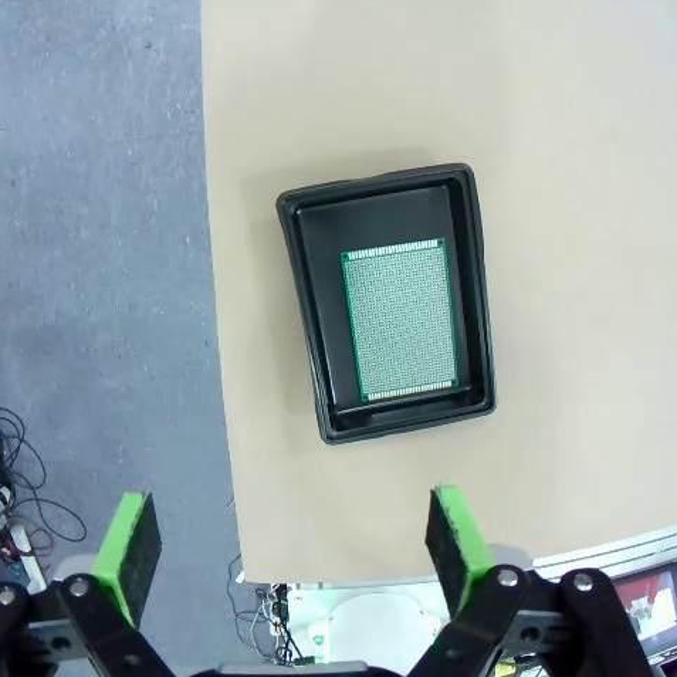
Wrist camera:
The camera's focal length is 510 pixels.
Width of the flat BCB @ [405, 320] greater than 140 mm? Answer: nope
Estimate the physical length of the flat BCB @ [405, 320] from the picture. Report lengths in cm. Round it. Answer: 12
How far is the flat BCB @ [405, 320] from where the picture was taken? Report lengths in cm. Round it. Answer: 39
